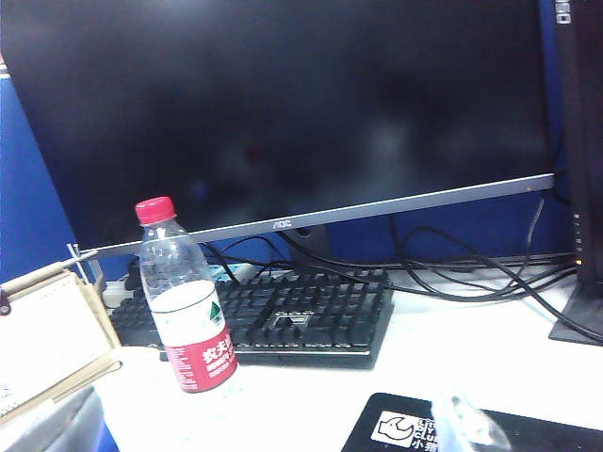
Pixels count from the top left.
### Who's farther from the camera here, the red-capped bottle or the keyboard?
keyboard

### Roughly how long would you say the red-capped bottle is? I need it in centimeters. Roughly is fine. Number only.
19

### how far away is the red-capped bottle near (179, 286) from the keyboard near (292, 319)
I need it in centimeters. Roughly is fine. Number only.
16

